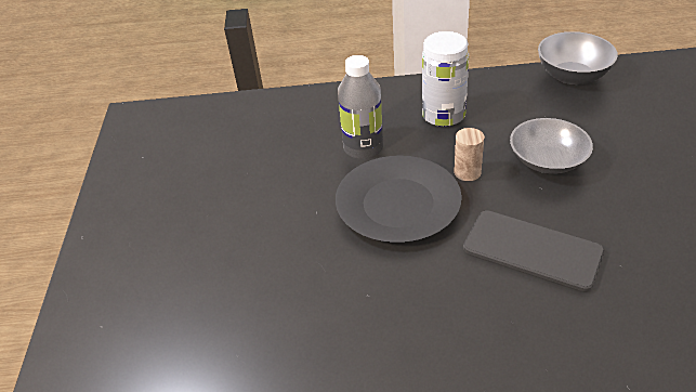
Which is closer: the bowl at (x=551, y=145), the phone at (x=535, y=250)? Return JSON.
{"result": "phone"}
Which is closer: the point at (x=52, y=144), the bottle at (x=360, y=109)? Return JSON.
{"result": "bottle at (x=360, y=109)"}
Which is closer: the point at (x=75, y=134), the point at (x=535, y=67)? Return JSON.
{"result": "point at (x=535, y=67)"}
I want to know how far the jar at (x=445, y=78) is from the camera. I need it in millimeters. Return JSON.
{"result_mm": 876}
Can you tell how far the point at (x=579, y=133) is from the camera in millimeters? Return JSON.
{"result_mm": 864}
I'm wondering how far the jar at (x=445, y=78) is from the point at (x=352, y=108). I need it in millimeters. Return JSON.
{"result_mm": 138}
Say how far the bowl at (x=551, y=145) is from the phone at (x=535, y=250). I need it in millimeters. Return JSON.
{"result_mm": 205}
Can you tell how far the point at (x=464, y=153) is from the camera in millimeters? Return JSON.
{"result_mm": 820}
